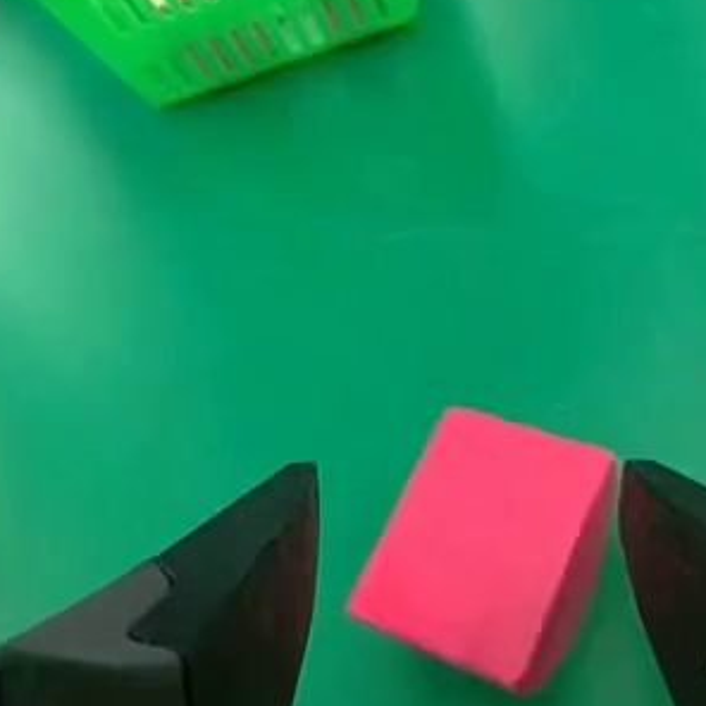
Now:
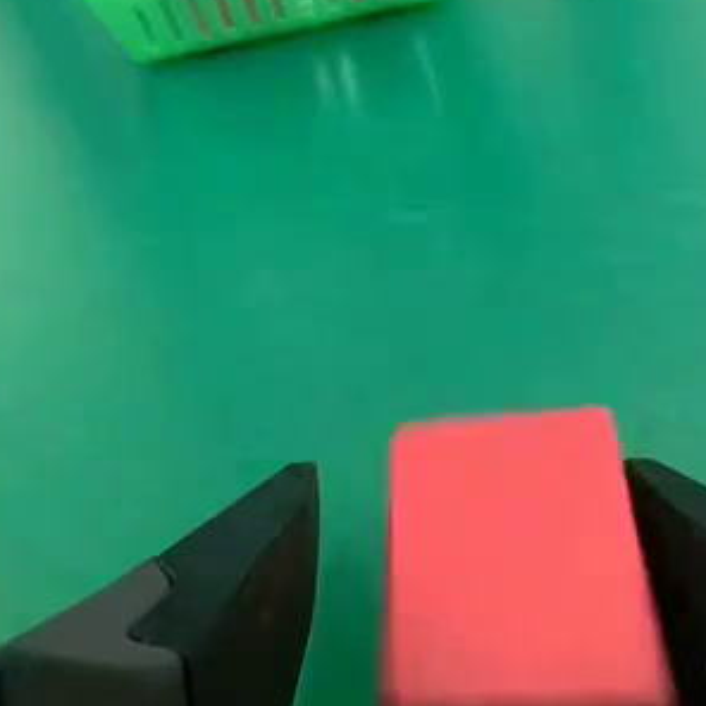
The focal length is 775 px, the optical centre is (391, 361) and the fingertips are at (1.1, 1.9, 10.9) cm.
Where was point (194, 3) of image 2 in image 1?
[196, 56]
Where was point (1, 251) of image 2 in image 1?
[69, 285]
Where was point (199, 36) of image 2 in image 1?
[205, 82]
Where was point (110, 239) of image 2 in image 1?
[154, 271]
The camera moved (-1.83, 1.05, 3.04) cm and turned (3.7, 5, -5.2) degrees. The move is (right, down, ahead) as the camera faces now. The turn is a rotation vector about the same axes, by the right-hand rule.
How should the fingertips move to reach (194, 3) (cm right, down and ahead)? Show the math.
Match in image 1: (196, 56)
Lens distortion: small
Without the rotation = (196, 56) rotated by (-3.7, -5, 5.2) degrees = (155, 86)
Parallax in y = 86 − 3 = 83 px
Pixels from centre = 86 − 361 = -275 px
Depth = (focal length × move down − pixels from centre × move ahead) ÷ parallax = (775 × 1.05 − (-275) × 3.04) ÷ 83 = (813.75 − (-836)) ÷ 83 = 1649.75 ÷ 83 = 19.9 cm
Right of the camera = (x − centre x) × depth ÷ focal length = (194 − 391) × 19.9 ÷ 775 = -5.1 cm
Down from the camera = (y − centre y) × depth ÷ focal length = (3 − 361) × 19.9 ÷ 775 = -9.2 cm
Offset = (right, down, depth) − fingertips = (-5.1, -9.2, 19.9) − (1.1, 1.9, 10.9) = (-6.2, -11.1, 9.0) cm
Between the fingers? no
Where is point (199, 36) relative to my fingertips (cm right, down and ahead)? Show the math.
Match in image 1: (205, 82)
Lens distortion: small
Without the rotation = (205, 82) rotated by (-3.7, -5, 5.2) degrees = (161, 113)
Parallax in y = 113 − 36 = 77 px
Pixels from centre = 113 − 361 = -248 px
Depth = (focal length × move down − pixels from centre × move ahead) ÷ parallax = (775 × 1.05 − (-248) × 3.04) ÷ 77 = (813.75 − (-753.92)) ÷ 77 = 1567.67 ÷ 77 = 20.4 cm
Right of the camera = (x − centre x) × depth ÷ focal length = (199 − 391) × 20.4 ÷ 775 = -5.1 cm
Down from the camera = (y − centre y) × depth ÷ focal length = (36 − 361) × 20.4 ÷ 775 = -8.6 cm
Offset = (right, down, depth) − fingertips = (-5.1, -8.6, 20.4) − (1.1, 1.9, 10.9) = (-6.2, -10.5, 9.5) cm
Between the fingers? no
